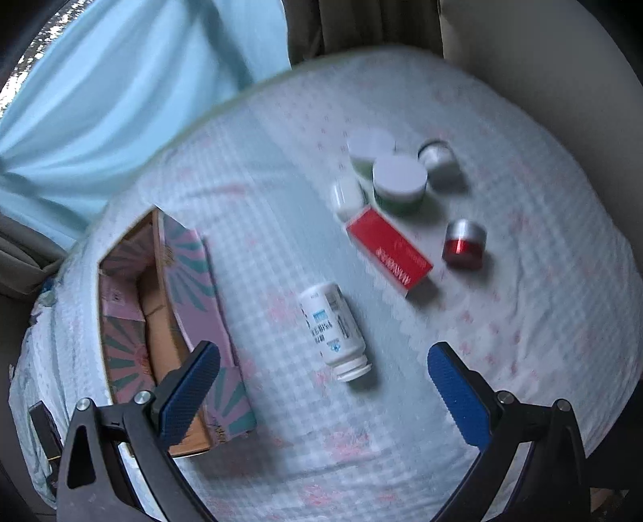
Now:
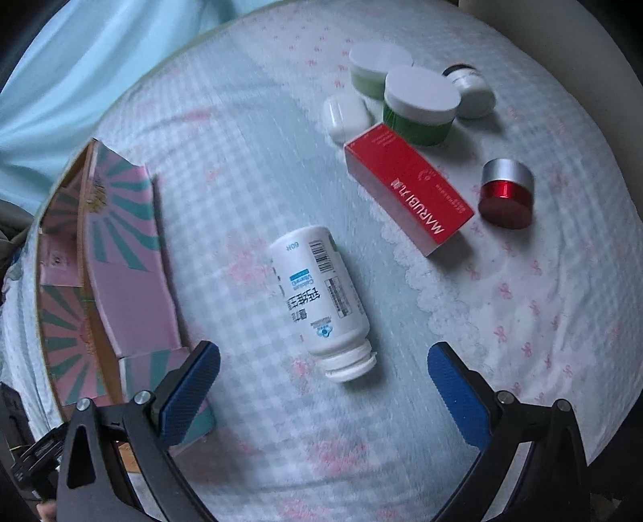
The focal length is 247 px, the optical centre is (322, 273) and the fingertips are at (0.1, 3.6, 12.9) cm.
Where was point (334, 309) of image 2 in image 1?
[341, 333]
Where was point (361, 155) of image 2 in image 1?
[356, 233]
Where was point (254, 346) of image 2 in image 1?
[287, 363]
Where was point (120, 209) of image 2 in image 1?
[184, 265]
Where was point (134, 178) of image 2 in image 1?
[189, 240]
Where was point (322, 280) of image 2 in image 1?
[333, 316]
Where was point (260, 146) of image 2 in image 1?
[286, 221]
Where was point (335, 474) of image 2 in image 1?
[345, 459]
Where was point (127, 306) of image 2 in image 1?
[199, 334]
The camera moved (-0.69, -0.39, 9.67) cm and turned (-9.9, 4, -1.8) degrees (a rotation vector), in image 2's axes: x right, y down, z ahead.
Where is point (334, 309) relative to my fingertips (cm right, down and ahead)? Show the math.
In image 1: (341, 333)
Lens distortion: too large to triangulate
Depth ≈ 15.2 cm
Right of the camera = (x − centre x) × depth ÷ focal length = (334 − 322) × 15.2 ÷ 247 = 0.7 cm
Down from the camera = (y − centre y) × depth ÷ focal length = (309 − 273) × 15.2 ÷ 247 = 2.2 cm
Offset = (right, down, depth) − fingertips = (0.7, 2.2, 15.2) − (0.1, 3.6, 12.9) = (0.6, -1.4, 2.3) cm
Between the fingers? no
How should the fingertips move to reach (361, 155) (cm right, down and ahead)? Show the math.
In image 1: (356, 233)
Lens distortion: too large to triangulate
Depth ≈ 16.4 cm
Right of the camera ≈ 2.9 cm
Down from the camera ≈ -8.6 cm
Offset = (right, down, depth) − fingertips = (2.9, -8.6, 16.4) − (0.1, 3.6, 12.9) = (2.8, -12.2, 3.5) cm
Between the fingers? no
